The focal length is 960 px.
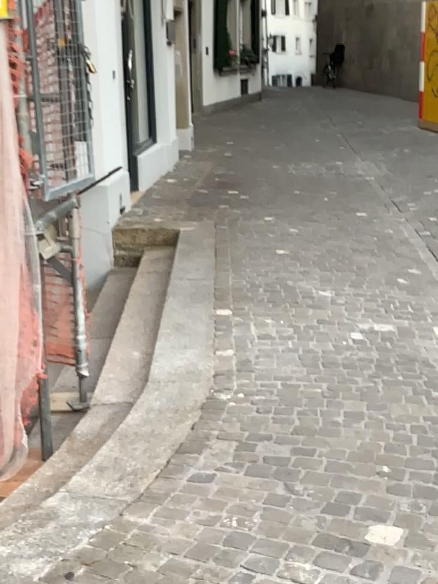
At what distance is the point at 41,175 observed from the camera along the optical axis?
4162mm

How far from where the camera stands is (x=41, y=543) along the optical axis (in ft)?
9.94

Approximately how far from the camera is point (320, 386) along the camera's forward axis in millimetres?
4303

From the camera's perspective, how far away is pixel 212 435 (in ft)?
12.5

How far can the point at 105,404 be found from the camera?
4.45 meters

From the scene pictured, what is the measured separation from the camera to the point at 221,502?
325 cm

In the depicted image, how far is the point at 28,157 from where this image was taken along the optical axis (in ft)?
13.2

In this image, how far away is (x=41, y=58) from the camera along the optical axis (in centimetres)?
415

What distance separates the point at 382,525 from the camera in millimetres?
3067
